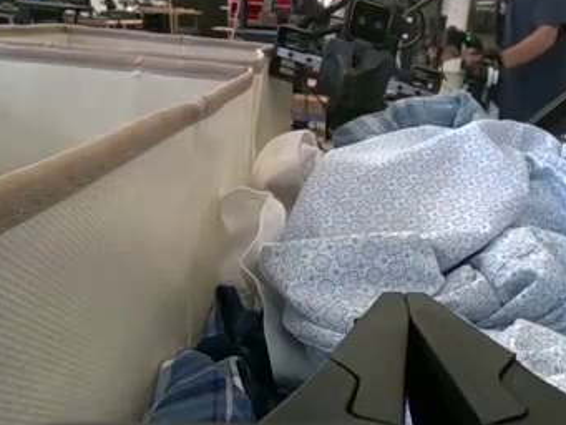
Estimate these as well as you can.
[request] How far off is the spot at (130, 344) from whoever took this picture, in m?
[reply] 0.179m
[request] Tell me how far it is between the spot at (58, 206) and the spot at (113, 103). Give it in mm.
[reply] 264mm
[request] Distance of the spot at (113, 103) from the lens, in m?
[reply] 0.381m
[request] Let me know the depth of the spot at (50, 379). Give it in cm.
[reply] 13.7cm
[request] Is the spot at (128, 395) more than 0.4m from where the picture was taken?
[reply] nope
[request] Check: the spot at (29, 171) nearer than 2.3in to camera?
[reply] nope
